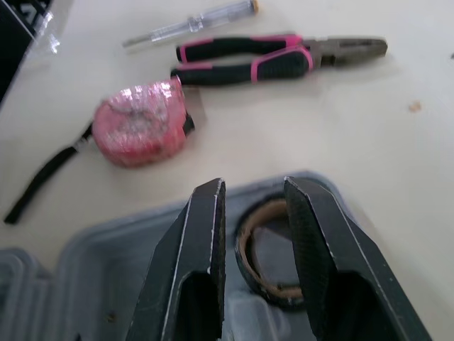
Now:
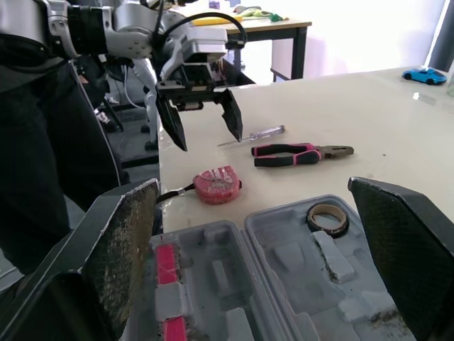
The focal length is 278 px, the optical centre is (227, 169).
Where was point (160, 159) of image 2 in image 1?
[26, 74]
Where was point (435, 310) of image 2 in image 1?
on the gripper
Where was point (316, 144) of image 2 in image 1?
[309, 36]
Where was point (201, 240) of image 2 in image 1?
out of view
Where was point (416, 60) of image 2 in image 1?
out of view
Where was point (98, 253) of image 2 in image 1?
on the gripper
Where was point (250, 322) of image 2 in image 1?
out of view
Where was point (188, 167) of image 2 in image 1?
[60, 89]
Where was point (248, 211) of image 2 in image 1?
[122, 199]
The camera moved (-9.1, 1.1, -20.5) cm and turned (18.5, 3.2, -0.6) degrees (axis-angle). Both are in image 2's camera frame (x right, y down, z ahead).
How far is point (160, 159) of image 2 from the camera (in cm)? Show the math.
Match in image 1: (26, 74)
Lens distortion: small
With the camera's turn undone = (26, 74) rotated by (-18.5, -3.2, 0.6) degrees = (14, 163)
Shift in x = 14 − 160 = -146 px
Pixels from centre = 14 − 227 = -213 px
Depth = (focal length × move right − pixels from centre × move ahead) / shift = (278 × (-9.1) − (-213) × (-20.5)) / (-146) = (-2529.8 − 4366.5) / (-146) = -6896.3 / (-146) = 47.2 cm
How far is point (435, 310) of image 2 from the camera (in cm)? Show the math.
Match in image 1: it moves with the camera, so can't triangulate
Estimated depth ≈ 6.2 cm
